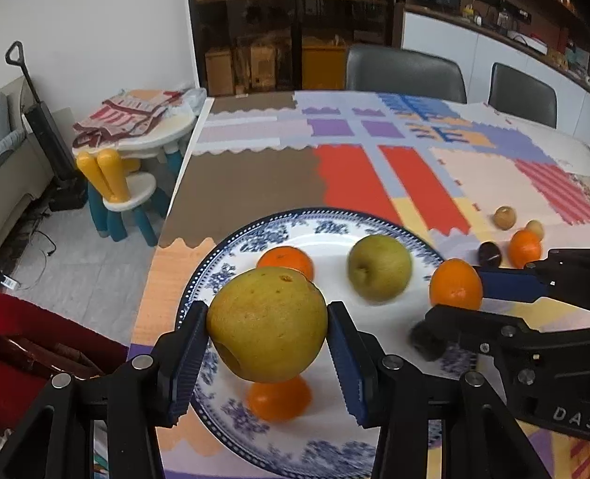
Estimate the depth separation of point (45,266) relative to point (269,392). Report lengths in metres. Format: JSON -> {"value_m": 0.922}
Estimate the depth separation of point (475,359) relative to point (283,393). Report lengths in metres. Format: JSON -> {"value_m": 0.023}
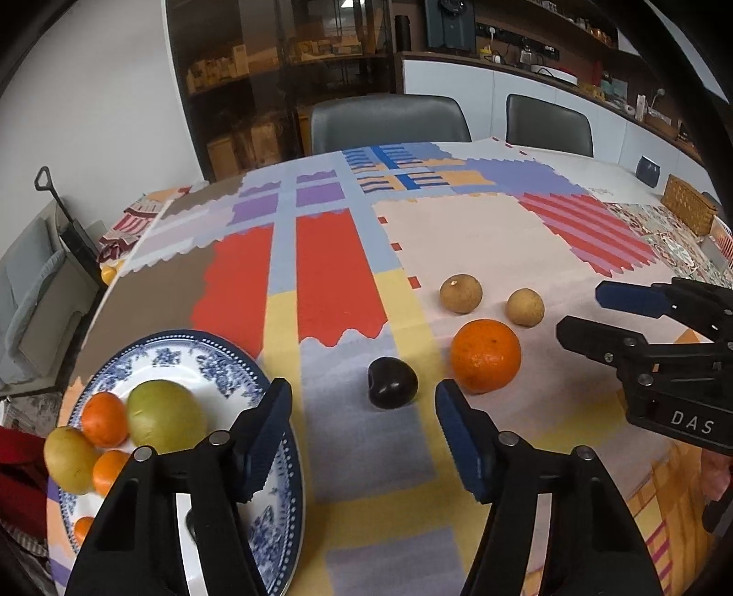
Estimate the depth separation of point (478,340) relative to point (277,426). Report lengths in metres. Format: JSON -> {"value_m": 0.040}
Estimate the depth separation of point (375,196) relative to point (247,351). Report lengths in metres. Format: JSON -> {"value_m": 0.138}
